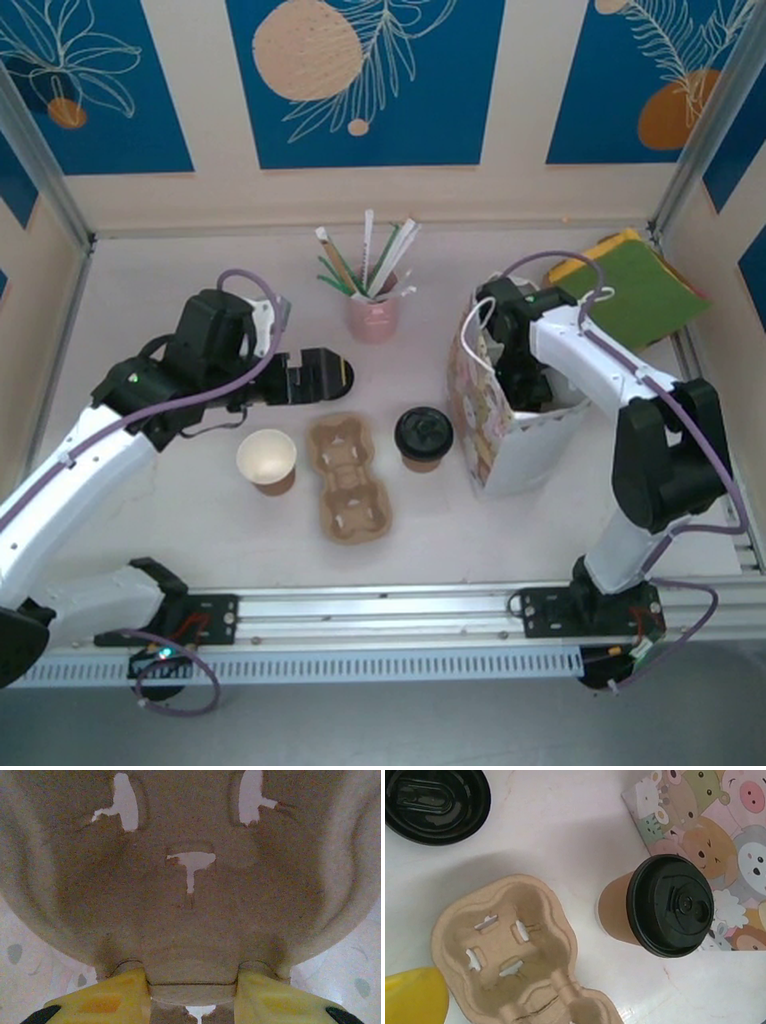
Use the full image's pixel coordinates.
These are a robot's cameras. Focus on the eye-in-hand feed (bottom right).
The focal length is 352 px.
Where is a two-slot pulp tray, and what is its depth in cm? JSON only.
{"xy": [522, 971], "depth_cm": 30.3}
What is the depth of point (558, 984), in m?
0.289
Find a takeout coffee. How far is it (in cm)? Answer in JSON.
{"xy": [669, 904], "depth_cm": 28.6}
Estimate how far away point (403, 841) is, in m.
0.288
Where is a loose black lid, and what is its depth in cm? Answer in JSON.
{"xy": [430, 791], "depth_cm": 29.8}
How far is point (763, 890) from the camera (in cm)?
30.5
